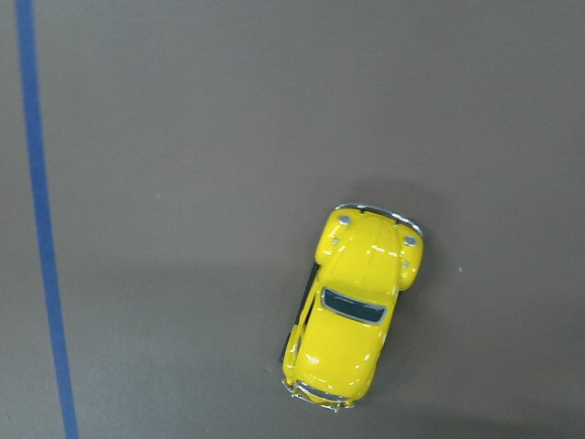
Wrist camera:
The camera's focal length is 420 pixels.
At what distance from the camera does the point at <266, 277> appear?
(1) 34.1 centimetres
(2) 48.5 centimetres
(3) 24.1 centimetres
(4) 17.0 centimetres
3
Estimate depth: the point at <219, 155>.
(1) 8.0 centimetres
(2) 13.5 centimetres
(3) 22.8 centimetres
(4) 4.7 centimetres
3
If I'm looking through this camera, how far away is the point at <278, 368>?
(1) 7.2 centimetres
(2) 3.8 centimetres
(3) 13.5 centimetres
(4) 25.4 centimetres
4
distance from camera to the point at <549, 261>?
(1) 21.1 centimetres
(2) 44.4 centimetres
1
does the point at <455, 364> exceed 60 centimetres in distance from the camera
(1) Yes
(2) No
2
